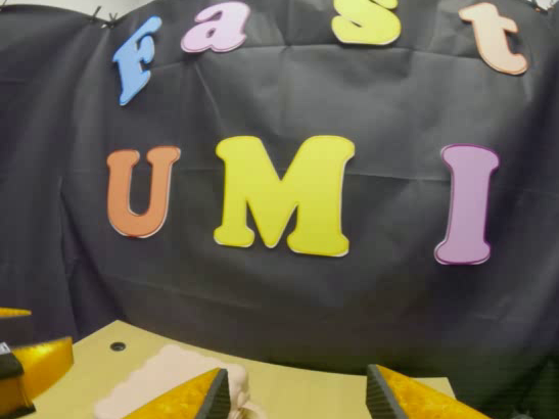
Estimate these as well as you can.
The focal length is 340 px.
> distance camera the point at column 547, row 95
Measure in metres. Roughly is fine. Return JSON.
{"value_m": 0.67}
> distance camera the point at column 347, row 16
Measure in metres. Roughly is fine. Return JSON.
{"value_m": 0.82}
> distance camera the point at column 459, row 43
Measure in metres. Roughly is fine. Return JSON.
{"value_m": 0.73}
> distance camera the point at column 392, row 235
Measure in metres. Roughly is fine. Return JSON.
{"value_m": 0.79}
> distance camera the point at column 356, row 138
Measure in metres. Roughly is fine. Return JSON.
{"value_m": 0.82}
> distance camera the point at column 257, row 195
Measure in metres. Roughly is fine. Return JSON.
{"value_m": 0.90}
